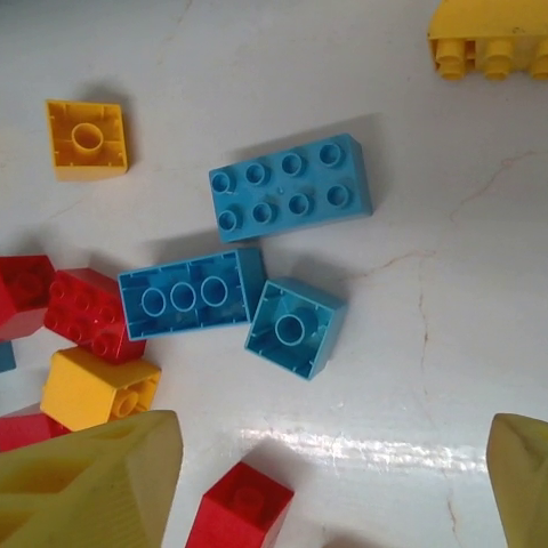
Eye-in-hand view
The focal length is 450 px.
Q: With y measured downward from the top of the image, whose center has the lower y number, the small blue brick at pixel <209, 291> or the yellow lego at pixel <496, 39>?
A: the yellow lego
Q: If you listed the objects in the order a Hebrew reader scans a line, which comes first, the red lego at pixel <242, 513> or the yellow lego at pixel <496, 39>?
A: the yellow lego
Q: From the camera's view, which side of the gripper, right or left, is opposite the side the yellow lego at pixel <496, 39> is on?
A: left
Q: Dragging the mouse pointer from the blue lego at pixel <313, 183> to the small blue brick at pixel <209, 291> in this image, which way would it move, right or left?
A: left
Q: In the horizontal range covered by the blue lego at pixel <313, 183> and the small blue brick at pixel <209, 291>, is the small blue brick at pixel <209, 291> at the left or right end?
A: left
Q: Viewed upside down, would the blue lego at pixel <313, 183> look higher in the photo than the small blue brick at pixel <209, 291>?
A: no
